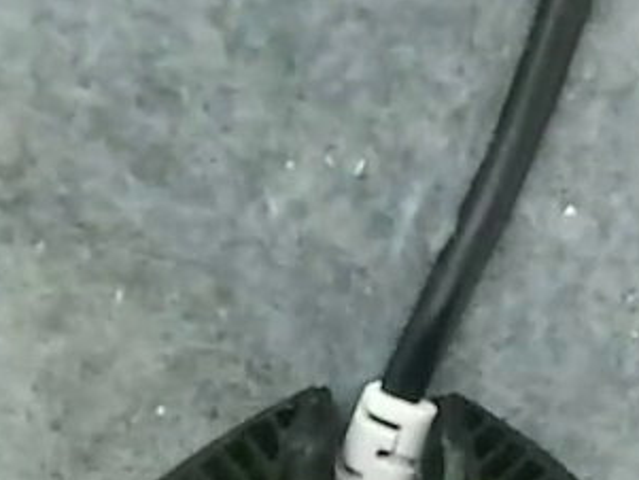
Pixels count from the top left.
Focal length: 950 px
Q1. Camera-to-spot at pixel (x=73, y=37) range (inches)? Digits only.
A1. 4.5

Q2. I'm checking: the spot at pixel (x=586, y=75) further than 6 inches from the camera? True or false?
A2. False

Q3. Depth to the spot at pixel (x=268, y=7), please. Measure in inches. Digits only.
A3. 4.3

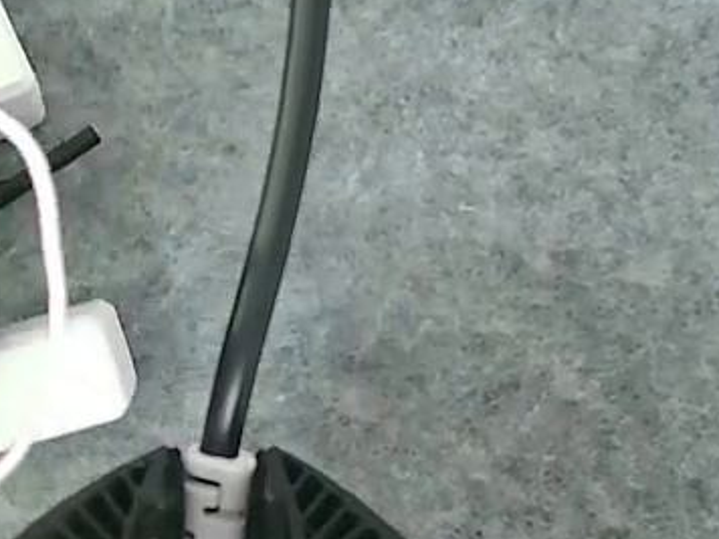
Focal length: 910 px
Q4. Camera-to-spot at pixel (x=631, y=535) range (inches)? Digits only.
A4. 7.7

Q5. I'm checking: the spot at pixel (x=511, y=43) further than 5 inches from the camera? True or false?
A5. True

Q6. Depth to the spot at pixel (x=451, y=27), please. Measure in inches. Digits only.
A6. 8.6

